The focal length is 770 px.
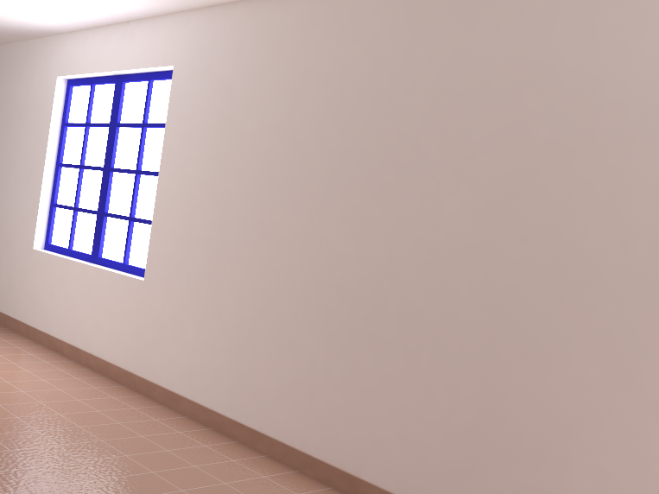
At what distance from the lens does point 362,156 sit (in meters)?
3.75

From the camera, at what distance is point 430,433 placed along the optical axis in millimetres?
3353

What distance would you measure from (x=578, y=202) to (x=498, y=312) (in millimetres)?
546

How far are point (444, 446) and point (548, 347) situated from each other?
65cm

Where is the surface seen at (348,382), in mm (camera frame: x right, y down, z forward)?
(90, 646, 3701)

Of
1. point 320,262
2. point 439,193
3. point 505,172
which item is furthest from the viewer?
point 320,262

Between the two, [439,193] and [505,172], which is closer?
[505,172]

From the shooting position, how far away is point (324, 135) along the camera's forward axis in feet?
12.9

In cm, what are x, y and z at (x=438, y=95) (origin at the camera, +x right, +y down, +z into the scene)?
(49, -68, 346)

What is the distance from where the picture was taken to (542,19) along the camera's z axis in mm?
3118

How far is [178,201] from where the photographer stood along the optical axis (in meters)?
4.81

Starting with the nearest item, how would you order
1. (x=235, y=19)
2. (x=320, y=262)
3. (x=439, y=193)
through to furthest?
1. (x=439, y=193)
2. (x=320, y=262)
3. (x=235, y=19)

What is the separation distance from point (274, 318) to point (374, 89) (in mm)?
1314

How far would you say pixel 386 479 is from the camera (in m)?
3.50

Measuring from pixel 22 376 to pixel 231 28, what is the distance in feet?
8.48

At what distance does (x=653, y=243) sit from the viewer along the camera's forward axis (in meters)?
2.76

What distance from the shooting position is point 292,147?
4.11 meters

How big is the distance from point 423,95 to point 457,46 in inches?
10.4

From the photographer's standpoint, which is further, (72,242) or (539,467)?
(72,242)

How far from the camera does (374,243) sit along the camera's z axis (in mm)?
3652

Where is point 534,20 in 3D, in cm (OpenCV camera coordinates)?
(84, -93, 315)

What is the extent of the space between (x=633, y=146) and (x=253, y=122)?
7.20 feet

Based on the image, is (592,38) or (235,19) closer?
(592,38)
